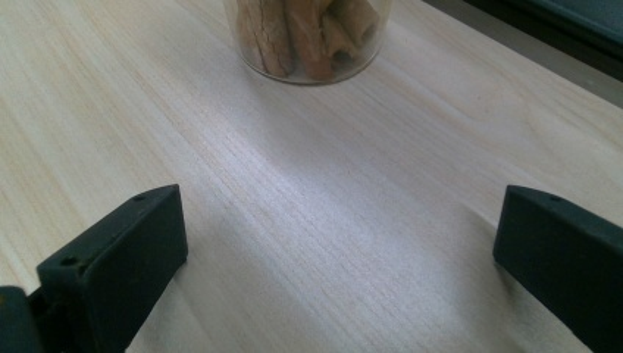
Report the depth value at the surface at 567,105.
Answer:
0.122 m
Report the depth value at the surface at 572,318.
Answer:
0.064 m
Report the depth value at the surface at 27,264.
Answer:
0.095 m
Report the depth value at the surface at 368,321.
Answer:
0.088 m
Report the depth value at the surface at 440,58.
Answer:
0.133 m
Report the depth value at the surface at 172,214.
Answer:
0.076 m
